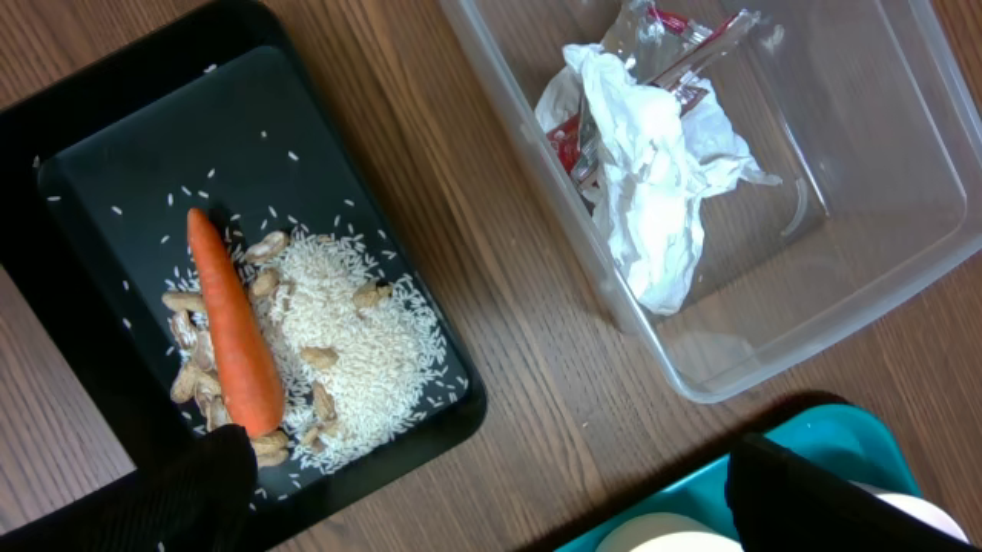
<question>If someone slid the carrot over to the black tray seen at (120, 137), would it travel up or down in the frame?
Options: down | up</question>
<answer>up</answer>
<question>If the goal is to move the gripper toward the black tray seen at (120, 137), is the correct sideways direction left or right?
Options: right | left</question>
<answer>left</answer>
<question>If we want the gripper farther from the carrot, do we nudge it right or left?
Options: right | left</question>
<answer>right</answer>
